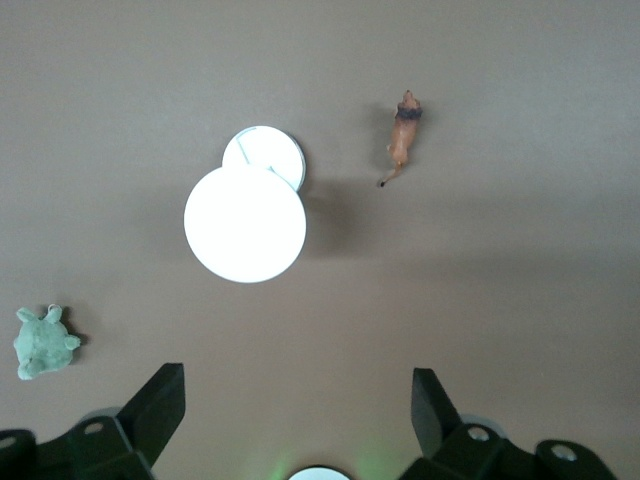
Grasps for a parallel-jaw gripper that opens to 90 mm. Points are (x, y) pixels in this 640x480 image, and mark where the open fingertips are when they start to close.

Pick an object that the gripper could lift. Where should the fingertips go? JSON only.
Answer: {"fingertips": [[385, 127], [422, 134]]}

